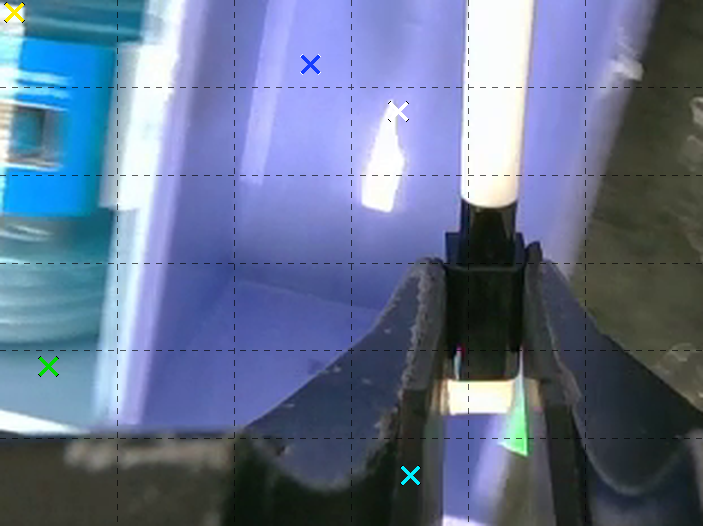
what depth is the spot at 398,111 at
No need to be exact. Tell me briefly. Roughly 22 cm from the viewpoint.
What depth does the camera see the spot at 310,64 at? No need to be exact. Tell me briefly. Estimated at 22 cm.
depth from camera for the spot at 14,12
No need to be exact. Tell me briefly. 16 cm.
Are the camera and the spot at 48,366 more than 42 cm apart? no
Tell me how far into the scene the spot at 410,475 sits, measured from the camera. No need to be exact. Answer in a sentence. The depth is 7 cm.
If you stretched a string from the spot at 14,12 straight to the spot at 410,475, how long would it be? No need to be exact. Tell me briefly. Straight line: 13 cm.
